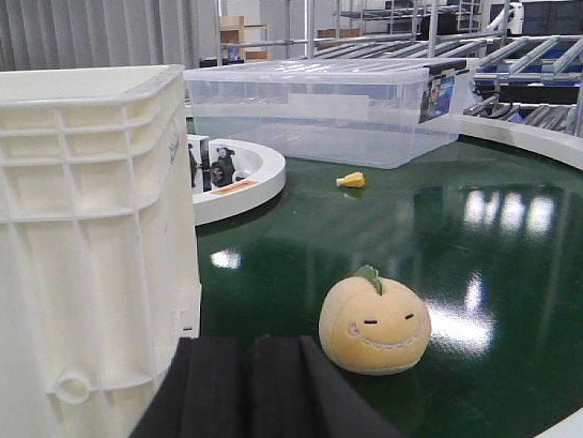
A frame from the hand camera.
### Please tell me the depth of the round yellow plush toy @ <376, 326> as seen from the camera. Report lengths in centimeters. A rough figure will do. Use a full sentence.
The round yellow plush toy @ <376, 326> lies at roughly 38 cm from the camera.

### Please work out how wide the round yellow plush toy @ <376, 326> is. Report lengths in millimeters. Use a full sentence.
Measured across, the round yellow plush toy @ <376, 326> comes to 79 mm.

